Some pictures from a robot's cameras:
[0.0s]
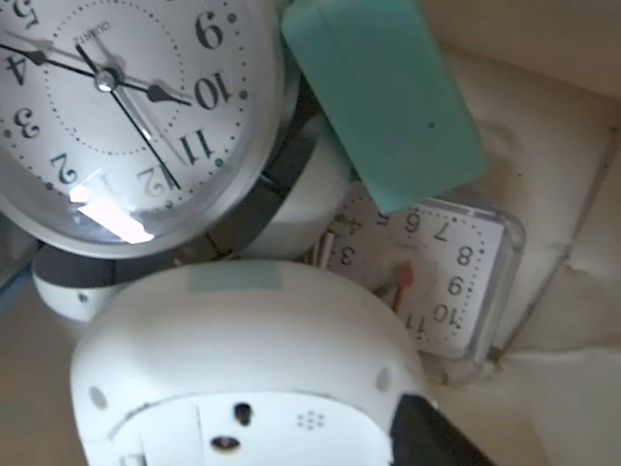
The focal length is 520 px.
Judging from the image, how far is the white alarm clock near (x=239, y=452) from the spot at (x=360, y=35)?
10.5 cm.

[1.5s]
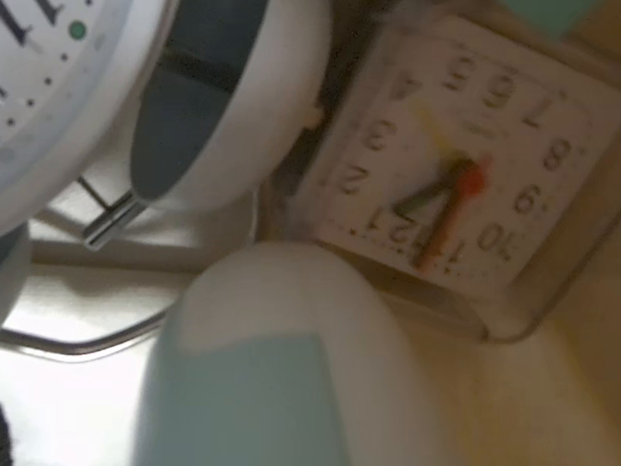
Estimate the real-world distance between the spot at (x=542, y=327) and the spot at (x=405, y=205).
5.6 cm.

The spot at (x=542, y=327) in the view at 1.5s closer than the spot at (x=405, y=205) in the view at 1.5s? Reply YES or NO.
NO.

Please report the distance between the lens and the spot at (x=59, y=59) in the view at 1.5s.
6.6 cm.

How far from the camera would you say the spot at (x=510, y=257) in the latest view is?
15.6 cm.

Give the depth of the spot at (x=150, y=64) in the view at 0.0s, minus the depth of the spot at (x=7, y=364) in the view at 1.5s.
2.2 cm.

